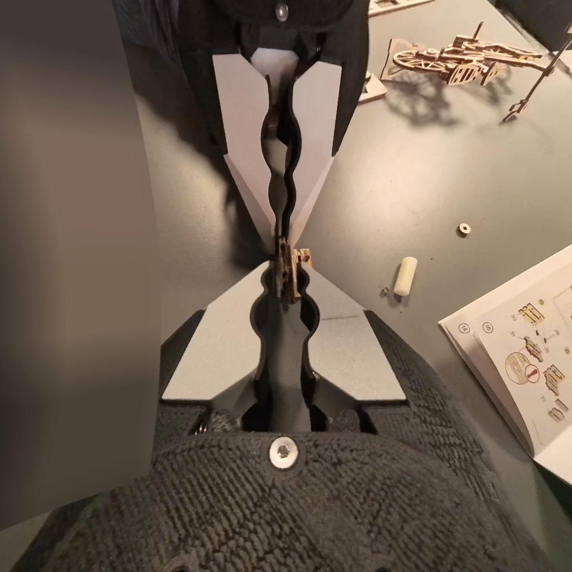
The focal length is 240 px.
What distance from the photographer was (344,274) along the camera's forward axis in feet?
0.553

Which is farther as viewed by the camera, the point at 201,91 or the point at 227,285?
the point at 227,285

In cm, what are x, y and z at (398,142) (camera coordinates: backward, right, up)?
(-22.0, 10.3, 13.1)

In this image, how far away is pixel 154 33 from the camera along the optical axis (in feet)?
0.545

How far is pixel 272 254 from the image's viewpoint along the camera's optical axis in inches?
6.39

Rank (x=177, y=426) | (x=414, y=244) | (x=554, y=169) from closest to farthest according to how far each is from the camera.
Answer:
(x=177, y=426), (x=414, y=244), (x=554, y=169)

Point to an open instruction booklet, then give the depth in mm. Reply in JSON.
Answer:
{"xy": [511, 355], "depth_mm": 140}

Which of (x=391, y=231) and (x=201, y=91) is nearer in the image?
(x=201, y=91)

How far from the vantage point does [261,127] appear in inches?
4.97

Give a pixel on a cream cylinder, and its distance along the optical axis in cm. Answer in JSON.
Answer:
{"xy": [405, 275], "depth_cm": 16.4}

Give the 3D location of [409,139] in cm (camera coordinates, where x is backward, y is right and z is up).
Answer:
(-22.3, 11.5, 13.6)

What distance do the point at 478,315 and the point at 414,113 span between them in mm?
203

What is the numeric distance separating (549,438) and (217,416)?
198mm

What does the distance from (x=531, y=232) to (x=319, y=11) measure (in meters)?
0.225

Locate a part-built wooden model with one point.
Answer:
[458, 62]

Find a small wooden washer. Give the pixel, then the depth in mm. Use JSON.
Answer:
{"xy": [463, 230], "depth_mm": 189}

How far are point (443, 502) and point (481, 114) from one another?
34.3 centimetres

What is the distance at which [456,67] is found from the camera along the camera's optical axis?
20.3 centimetres

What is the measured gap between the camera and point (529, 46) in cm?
30.5

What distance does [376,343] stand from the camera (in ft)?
0.266

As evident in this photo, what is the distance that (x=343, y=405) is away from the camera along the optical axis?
0.215 ft
